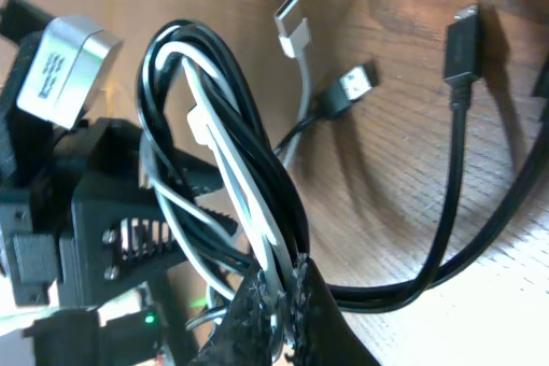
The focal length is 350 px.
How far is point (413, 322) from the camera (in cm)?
14.7
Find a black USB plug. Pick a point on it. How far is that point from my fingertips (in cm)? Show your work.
Where the fingertips would meet: at (272, 299), depth ≈ 9.5 cm
Black USB plug: at (462, 53), depth ≈ 11.4 cm
Forward = object depth − fingertip depth = 11.4 − 9.5 = 1.9 cm
Right of the fingertips ≈ 6.2 cm
Down from the fingertips ≈ -7.3 cm
Total distance = √(forward² + right² + down²) = √(1.9² + 6.2² + (-7.3)²) = 9.8 cm
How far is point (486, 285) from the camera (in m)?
0.12
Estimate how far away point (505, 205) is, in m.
0.11
